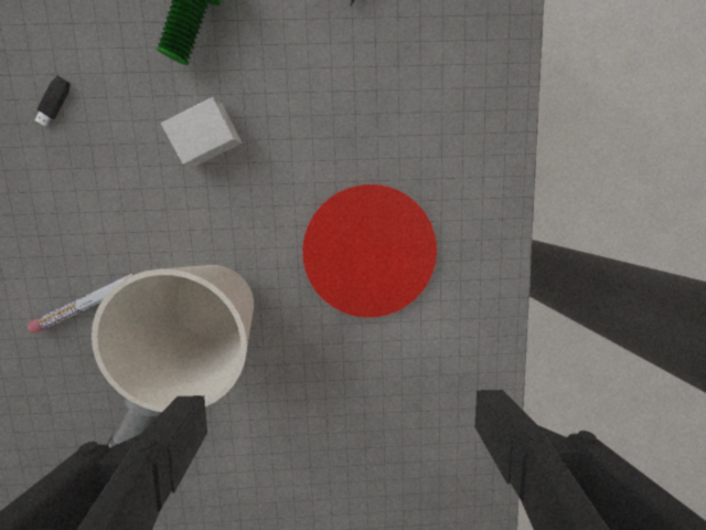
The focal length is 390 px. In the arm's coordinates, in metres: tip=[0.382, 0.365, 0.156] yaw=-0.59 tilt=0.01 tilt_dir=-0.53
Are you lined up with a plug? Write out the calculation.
Plug: at (52, 101)
Spot straight below the gripper: (339, 302)
Gap right in the image ≈ -0.189 m
Gap up in the image ≈ 0.140 m
Image right, in the arm's axes = (cos(yaw), sin(yaw)) = (cos(-0.59), sin(-0.59)) = (0.831, -0.556)
Image up, in the arm's axes = (-sin(yaw), cos(yaw)) = (0.556, 0.831)
Move = gap right × image right + gap up × image up = -0.189 × (0.831, -0.556) + 0.140 × (0.556, 0.831) = (-0.079, 0.221) m
Target = tip + move = (0.382, 0.365) + (-0.079, 0.221) = (0.303, 0.586) m
Distance to move = √((-0.079)² + 0.221²) = 0.235 m
Lined up (within 0.02 m)? 0.235 ≥ 0.02, so no
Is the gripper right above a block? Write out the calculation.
Block: at (201, 133)
Spot straight below the gripper: (339, 302)
Gap right in the image ≈ -0.088 m
Gap up in the image ≈ 0.118 m
Image right, in the arm's axes = (cos(yaw), sin(yaw)) = (cos(-0.59), sin(-0.59)) = (0.831, -0.556)
Image up, in the arm's axes = (-sin(yaw), cos(yaw)) = (0.556, 0.831)
Move = gap right × image right + gap up × image up = -0.088 × (0.831, -0.556) + 0.118 × (0.556, 0.831) = (-0.008, 0.147) m
Target = tip + move = (0.382, 0.365) + (-0.008, 0.147) = (0.374, 0.512) m
Distance to move = √((-0.008)² + 0.147²) = 0.147 m
Lined up (within 0.02 m)? 0.147 ≥ 0.02, so no
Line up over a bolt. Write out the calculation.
Bolt: at (182, 28)
Spot straight below the gripper: (339, 302)
Gap right in the image ≈ -0.094 m
Gap up in the image ≈ 0.179 m
Image right, in the arm's axes = (cos(yaw), sin(yaw)) = (cos(-0.59), sin(-0.59)) = (0.831, -0.556)
Image up, in the arm's axes = (-sin(yaw), cos(yaw)) = (0.556, 0.831)
Move = gap right × image right + gap up × image up = -0.094 × (0.831, -0.556) + 0.179 × (0.556, 0.831) = (0.021, 0.201) m
Target = tip + move = (0.382, 0.365) + (0.021, 0.201) = (0.403, 0.566) m
Distance to move = √(0.021² + 0.201²) = 0.202 m
Lined up to begin with (within 0.02 m)? 0.202 ≥ 0.02, so no
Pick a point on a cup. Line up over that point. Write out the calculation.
Cup: at (173, 334)
Spot straight below the gripper: (339, 302)
Gap right in the image ≈ -0.116 m
Gap up in the image ≈ -0.017 m
Image right, in the arm's axes = (cos(yaw), sin(yaw)) = (cos(-0.59), sin(-0.59)) = (0.831, -0.556)
Image up, in the arm's axes = (-sin(yaw), cos(yaw)) = (0.556, 0.831)
Move = gap right × image right + gap up × image up = -0.116 × (0.831, -0.556) + (-0.017) × (0.556, 0.831) = (-0.106, 0.050) m
Target = tip + move = (0.382, 0.365) + (-0.106, 0.050) = (0.276, 0.415) m
Distance to move = √((-0.106)² + 0.050²) = 0.117 m
Lined up to begin with (within 0.02 m)? 0.117 ≥ 0.02, so no
